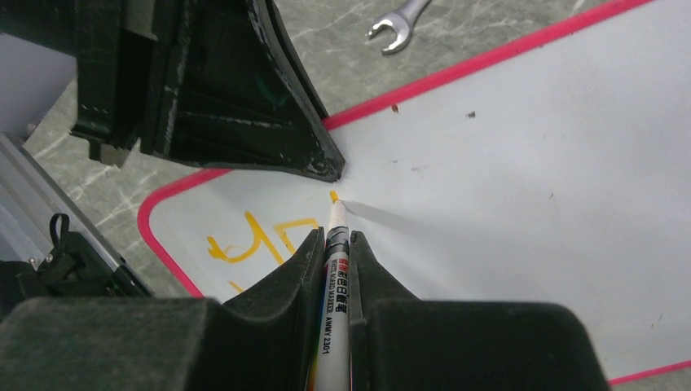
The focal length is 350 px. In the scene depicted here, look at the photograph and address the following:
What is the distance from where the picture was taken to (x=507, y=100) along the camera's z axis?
0.168 metres

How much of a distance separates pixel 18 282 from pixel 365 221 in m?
0.312

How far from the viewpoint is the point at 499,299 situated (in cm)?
23.8

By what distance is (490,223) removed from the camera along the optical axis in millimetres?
214

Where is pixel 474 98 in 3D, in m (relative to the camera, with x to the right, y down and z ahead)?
(0.058, -0.045, 0.166)

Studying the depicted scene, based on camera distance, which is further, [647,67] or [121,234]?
[121,234]

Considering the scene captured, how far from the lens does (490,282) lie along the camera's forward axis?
0.234 meters

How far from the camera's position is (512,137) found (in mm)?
179

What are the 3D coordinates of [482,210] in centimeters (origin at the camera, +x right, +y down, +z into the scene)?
(7.8, 1.0, 21.0)

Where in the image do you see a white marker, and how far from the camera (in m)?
(336,213), 0.169 m

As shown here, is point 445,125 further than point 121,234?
No

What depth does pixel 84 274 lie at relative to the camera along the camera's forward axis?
405mm

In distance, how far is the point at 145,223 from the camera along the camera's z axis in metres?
0.190

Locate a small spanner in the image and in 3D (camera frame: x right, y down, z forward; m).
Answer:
[399,23], at (0.051, -0.181, 0.373)

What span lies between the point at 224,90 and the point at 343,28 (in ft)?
0.981

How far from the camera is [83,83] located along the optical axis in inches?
4.18

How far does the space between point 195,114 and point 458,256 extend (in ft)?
0.564

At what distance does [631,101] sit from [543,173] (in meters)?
0.051

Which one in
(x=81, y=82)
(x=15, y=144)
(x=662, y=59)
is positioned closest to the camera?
(x=81, y=82)
